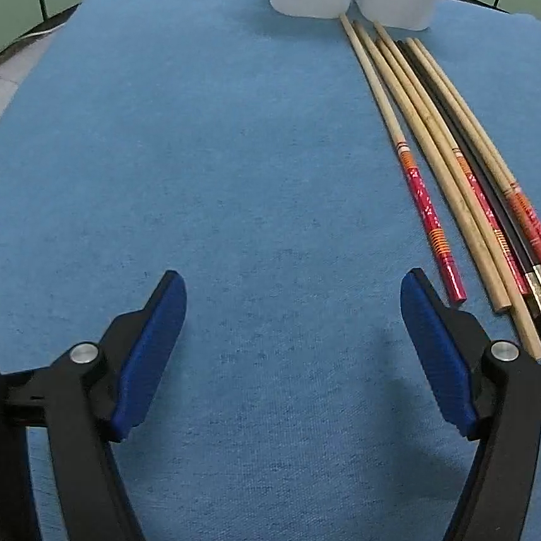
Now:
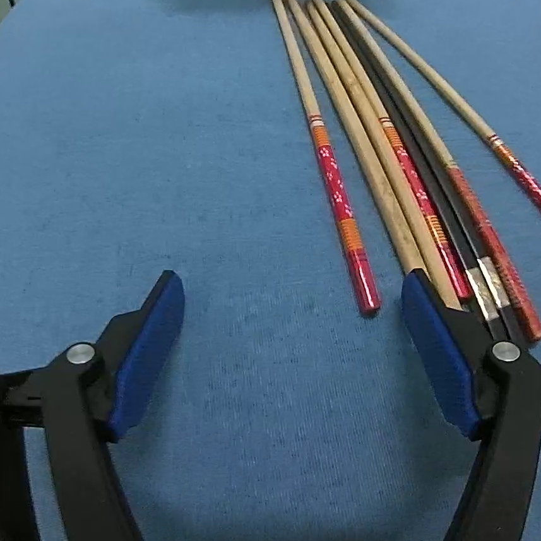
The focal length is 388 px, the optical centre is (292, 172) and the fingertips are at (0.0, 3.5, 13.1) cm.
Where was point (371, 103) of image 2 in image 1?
[444, 135]
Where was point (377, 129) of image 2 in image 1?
[451, 157]
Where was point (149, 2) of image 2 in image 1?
[228, 21]
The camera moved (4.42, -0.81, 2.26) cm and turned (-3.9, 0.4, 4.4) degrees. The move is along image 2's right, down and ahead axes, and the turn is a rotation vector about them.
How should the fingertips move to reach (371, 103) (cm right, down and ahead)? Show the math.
In image 1: (444, 135)
Lens distortion: too large to triangulate
Depth by eye: about 18.6 cm
Right of the camera = (x - centre x) * depth / focal length = (371 - 292) * 18.6 / 388 = 3.8 cm
Down from the camera = (y - centre y) * depth / focal length = (103 - 172) * 18.6 / 388 = -3.3 cm
Offset = (right, down, depth) - fingertips = (3.8, -3.3, 18.6) - (0.0, 3.5, 13.1) = (3.8, -6.8, 5.5) cm
Is that point where the fingertips would close? no
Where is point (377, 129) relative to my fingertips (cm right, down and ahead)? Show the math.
In image 1: (451, 157)
Lens distortion: too large to triangulate
Depth by eye: about 17.4 cm
Right of the camera = (x - centre x) * depth / focal length = (377 - 292) * 17.4 / 388 = 3.8 cm
Down from the camera = (y - centre y) * depth / focal length = (129 - 172) * 17.4 / 388 = -1.9 cm
Offset = (right, down, depth) - fingertips = (3.8, -1.9, 17.4) - (0.0, 3.5, 13.1) = (3.8, -5.4, 4.3) cm
Is that point where the fingertips would close? no
